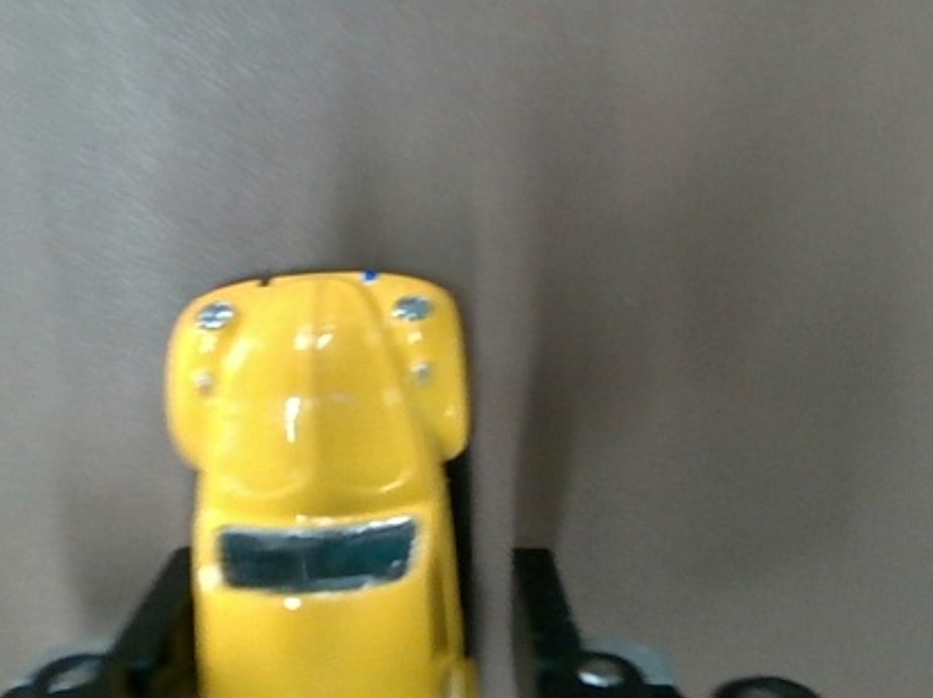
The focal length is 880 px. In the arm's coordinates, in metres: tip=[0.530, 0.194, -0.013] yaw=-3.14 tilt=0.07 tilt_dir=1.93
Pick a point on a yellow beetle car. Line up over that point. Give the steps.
Yellow beetle car: at (312, 385)
Spot straight below the gripper: (363, 591)
Error right in the image ≈ -0.005 m
Error up in the image ≈ 0.050 m
Image right, in the arm's axes = (cos(yaw), sin(yaw)) = (cos(-3.14), sin(-3.14)) = (-1.000, -0.002)
Image up, in the arm's axes = (-sin(yaw), cos(yaw)) = (0.002, -1.000)
Move = error right × image right + error up × image up = -0.005 × (-1.000, -0.002) + 0.050 × (0.002, -1.000) = (0.005, -0.050) m
Target = tip + move = (0.530, 0.194) + (0.005, -0.050) = (0.535, 0.144) m
Length of the move = √(0.005² + (-0.050)²) = 0.050 m
Lined up to begin with (within 0.02 m)? 0.050 ≥ 0.02, so no
